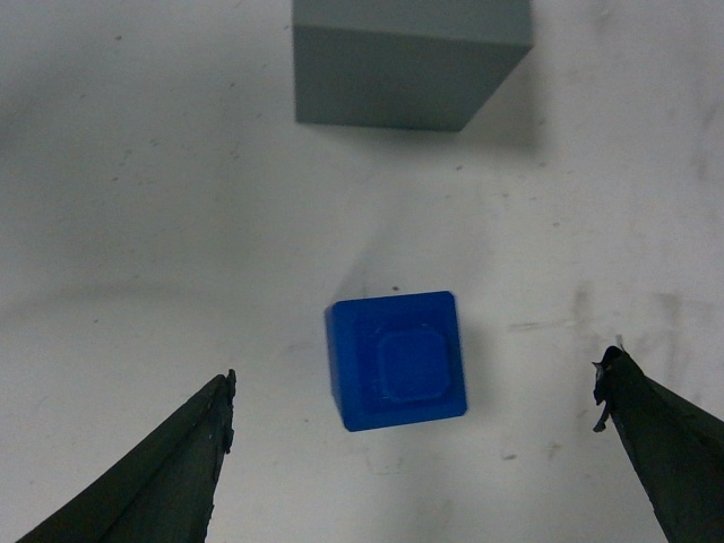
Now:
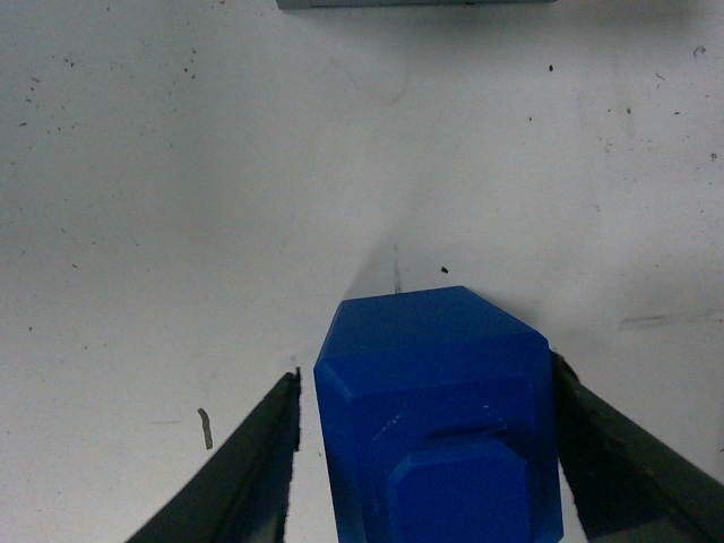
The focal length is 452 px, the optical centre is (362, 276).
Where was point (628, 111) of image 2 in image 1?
[505, 195]
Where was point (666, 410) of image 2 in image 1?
[541, 387]
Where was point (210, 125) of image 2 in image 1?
[245, 187]
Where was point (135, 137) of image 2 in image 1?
[192, 192]
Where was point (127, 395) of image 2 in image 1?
[165, 372]
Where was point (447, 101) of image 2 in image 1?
[397, 183]
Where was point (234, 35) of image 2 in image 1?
[265, 134]
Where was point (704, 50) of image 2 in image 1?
[545, 164]
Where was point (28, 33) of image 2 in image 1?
[129, 123]
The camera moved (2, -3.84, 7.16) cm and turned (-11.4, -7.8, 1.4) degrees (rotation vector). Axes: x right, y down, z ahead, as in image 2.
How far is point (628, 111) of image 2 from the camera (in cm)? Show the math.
Same point in image 1: (505, 195)
Lens distortion: small
Corrected for the turn = (505, 195) rotated by (11.4, 7.8, -1.4) degrees = (584, 85)
Shift in x = 584 − 628 = -44 px
Pixels from centre = 584 − 362 = 222 px
Depth = (focal length × move right − pixels from centre × move ahead) ÷ shift = (452 × 2 − 222 × 7.16) ÷ (-44) = (904 − 1589.52) ÷ (-44) = -685.52 ÷ (-44) = 15.6 cm
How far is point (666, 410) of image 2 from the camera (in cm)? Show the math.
Same point in image 1: (541, 387)
Lens distortion: small
Corrected for the turn = (541, 387) rotated by (11.4, 7.8, -1.4) degrees = (612, 294)
Shift in y = 294 − 410 = -116 px
Pixels from centre = 294 − 276 = 18 px
Depth = (focal length × move down − pixels from centre × move ahead) ÷ shift = (452 × (-3.84) − 18 × 7.16) ÷ (-116) = (-1735.68 − 128.88) ÷ (-116) = -1864.56 ÷ (-116) = 16.1 cm
